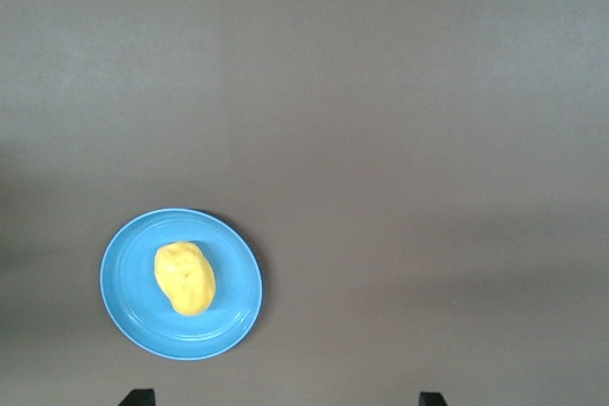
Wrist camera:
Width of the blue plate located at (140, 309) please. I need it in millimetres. about 198 mm
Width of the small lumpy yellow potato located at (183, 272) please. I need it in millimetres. about 62 mm
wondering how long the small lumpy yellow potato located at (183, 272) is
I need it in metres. about 0.087 m
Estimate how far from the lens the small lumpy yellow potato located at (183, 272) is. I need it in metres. about 0.510 m
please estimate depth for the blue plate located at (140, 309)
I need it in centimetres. about 57.0 cm
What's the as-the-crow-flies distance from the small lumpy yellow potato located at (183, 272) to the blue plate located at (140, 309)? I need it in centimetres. about 10.9 cm
